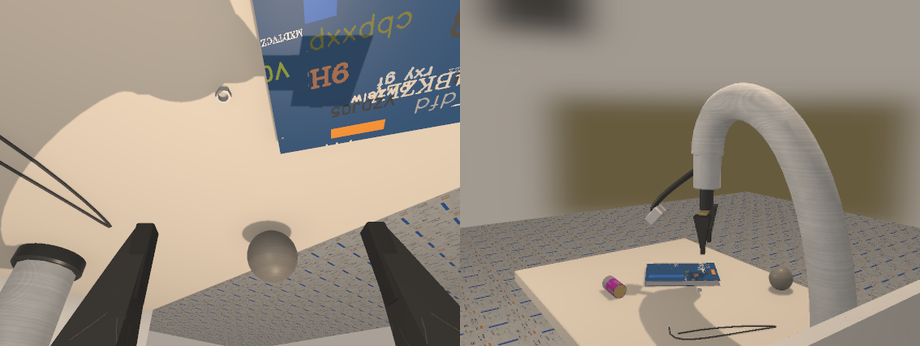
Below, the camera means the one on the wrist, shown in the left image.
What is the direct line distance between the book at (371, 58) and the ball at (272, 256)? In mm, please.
196
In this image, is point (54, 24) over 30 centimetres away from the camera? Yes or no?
no
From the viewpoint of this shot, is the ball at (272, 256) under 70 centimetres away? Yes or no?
yes
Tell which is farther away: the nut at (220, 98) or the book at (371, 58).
nut
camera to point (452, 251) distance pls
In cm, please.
210.1
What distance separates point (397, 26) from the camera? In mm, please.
139
